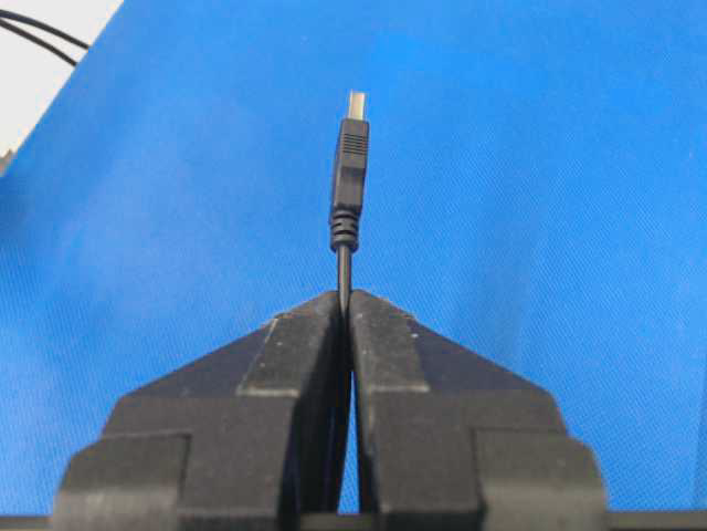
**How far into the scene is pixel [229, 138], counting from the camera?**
The camera is 27.0 centimetres from pixel [229, 138].

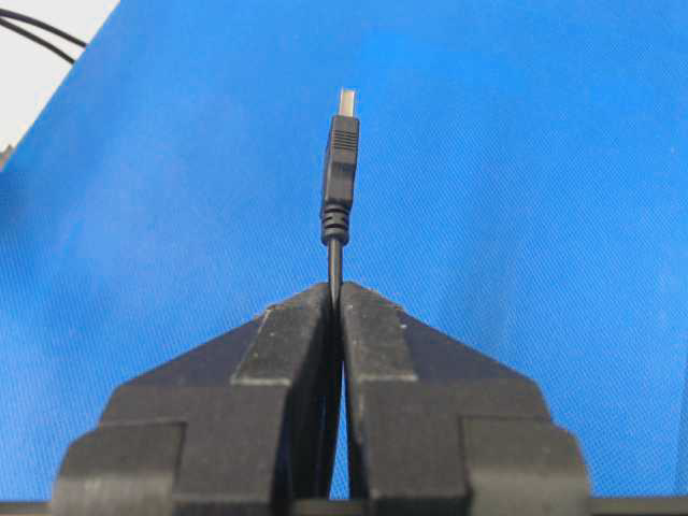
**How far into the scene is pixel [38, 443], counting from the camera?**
The camera is 21.5 centimetres from pixel [38, 443].

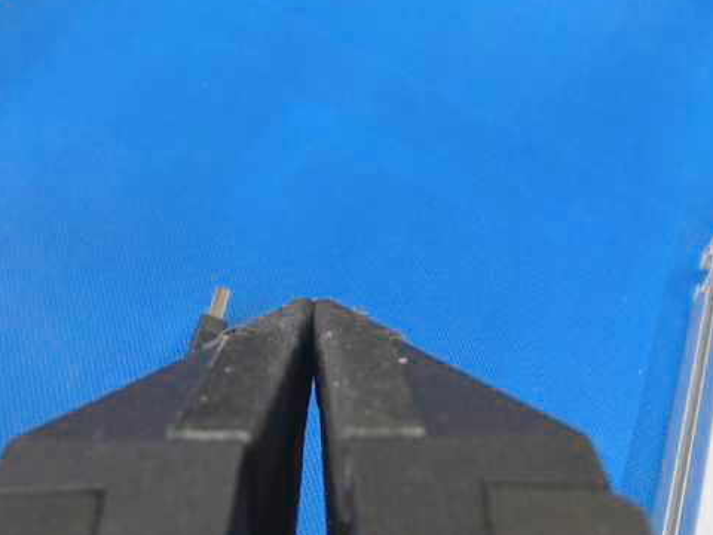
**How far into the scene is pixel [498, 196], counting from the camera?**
The camera is 32.2 centimetres from pixel [498, 196].

